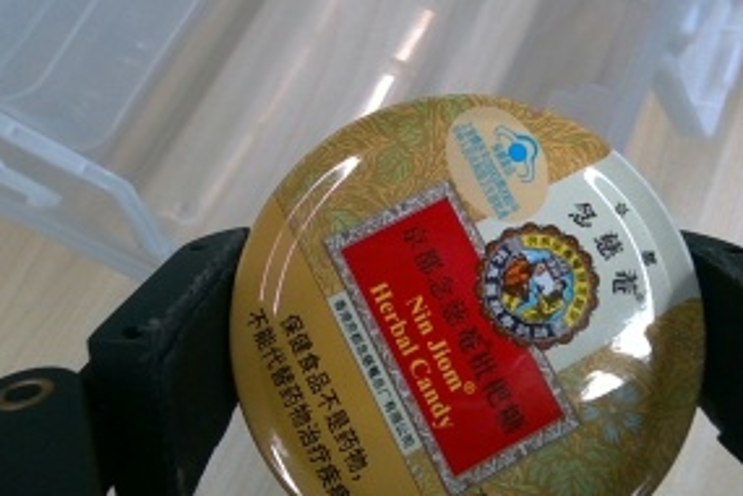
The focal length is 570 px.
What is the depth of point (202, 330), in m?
0.07
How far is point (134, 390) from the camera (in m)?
0.07
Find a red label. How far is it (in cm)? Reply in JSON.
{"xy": [486, 400], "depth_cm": 7.6}
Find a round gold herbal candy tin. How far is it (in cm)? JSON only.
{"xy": [465, 325], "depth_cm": 7.8}
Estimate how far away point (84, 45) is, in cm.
28.6
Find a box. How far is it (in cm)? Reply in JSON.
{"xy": [116, 58], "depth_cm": 28.3}
